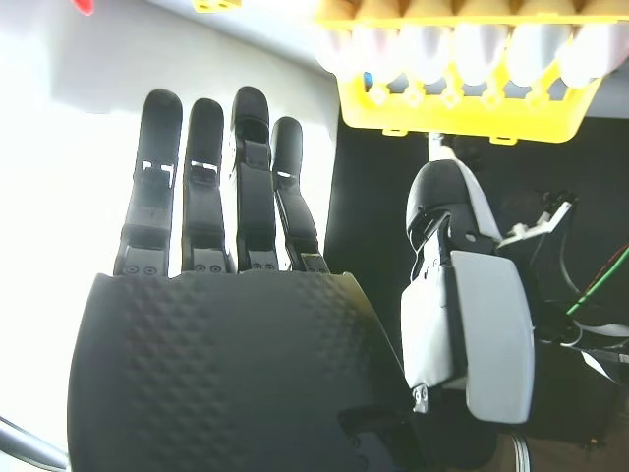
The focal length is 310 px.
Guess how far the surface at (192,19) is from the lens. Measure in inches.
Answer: ~15.8 inches
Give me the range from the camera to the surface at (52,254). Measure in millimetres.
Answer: ~341 millimetres
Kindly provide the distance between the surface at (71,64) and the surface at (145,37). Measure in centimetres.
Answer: ~9.2 centimetres
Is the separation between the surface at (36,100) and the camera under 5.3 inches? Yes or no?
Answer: No
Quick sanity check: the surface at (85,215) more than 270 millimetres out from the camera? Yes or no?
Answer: Yes
